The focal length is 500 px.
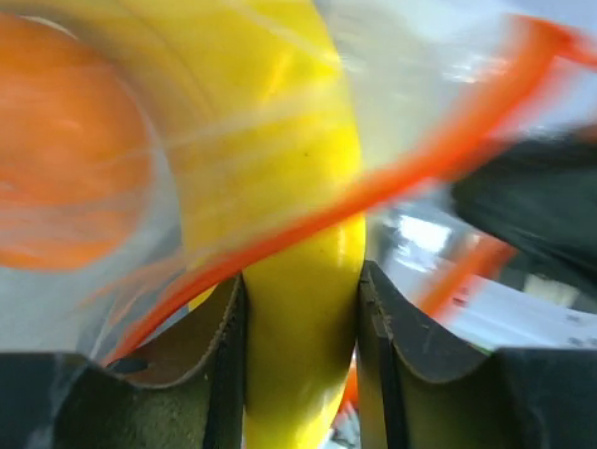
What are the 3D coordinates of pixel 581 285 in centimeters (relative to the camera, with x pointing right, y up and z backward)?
(7.2, -1.6, -12.3)

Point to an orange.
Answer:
(17, 140)

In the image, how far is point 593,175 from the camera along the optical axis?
105 mm

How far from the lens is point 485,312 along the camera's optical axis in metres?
0.382

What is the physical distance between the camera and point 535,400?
0.034 metres

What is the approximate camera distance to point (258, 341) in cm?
12.7

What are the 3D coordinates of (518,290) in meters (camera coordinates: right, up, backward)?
(0.173, -0.052, -0.384)

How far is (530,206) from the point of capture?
0.114 metres

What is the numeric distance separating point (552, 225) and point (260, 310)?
0.075 metres

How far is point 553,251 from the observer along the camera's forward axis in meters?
0.123

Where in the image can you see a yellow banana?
(281, 135)

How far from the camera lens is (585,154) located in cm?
10.4

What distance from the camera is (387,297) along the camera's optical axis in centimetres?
11.2

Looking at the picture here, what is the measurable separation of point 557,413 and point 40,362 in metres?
0.036

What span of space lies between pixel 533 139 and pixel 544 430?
9.2 cm
